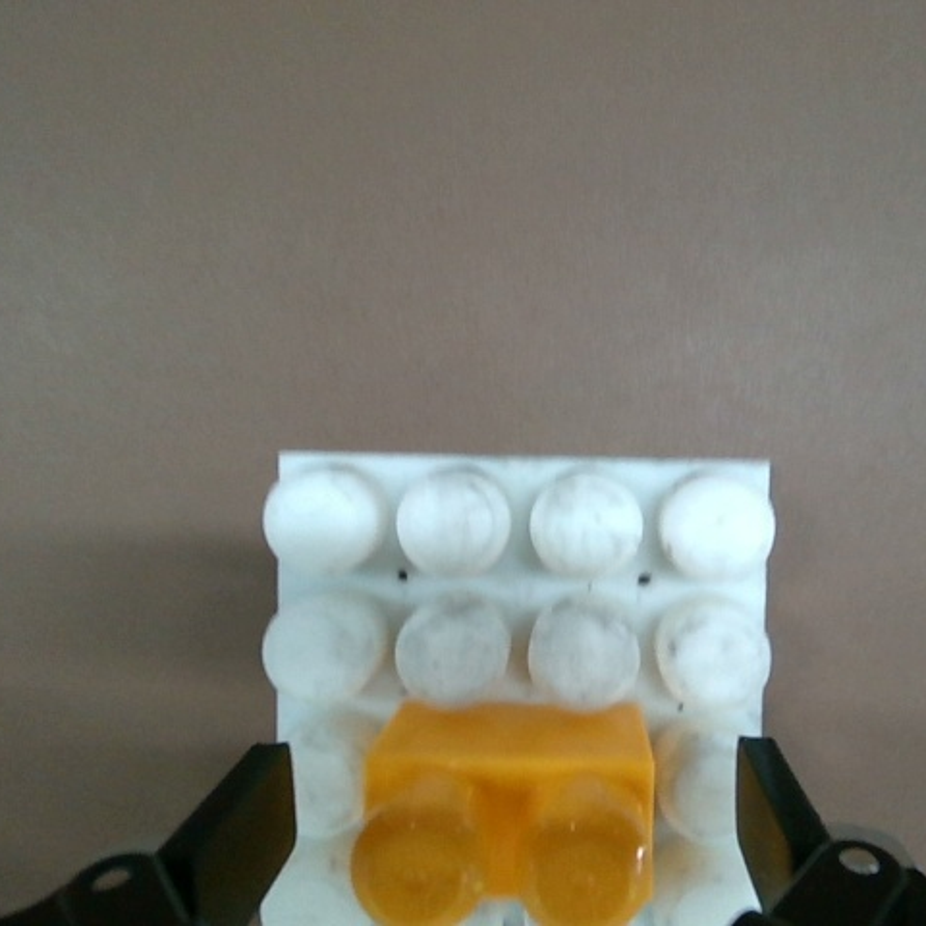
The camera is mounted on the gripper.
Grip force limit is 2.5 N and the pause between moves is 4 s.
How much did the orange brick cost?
I can't tell its price from the photo.
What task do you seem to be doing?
Placing or picking up a toy brick
Please report the distance between the fingertips and the yellow block at (512, 813). Answer in centimetres. Leave out the unit.
1.4
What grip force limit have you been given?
2.5 N
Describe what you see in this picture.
An orange toy brick with round studs sits on a white studded plate on a plain brown surface, with two dark gripper fingers at the bottom corners.
